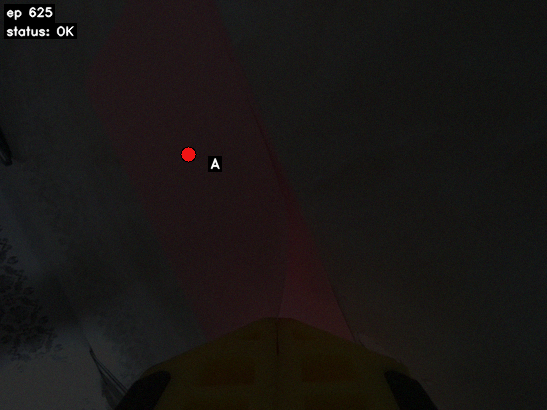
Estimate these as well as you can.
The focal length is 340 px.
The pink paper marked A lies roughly 66 millimetres from the fingertips.
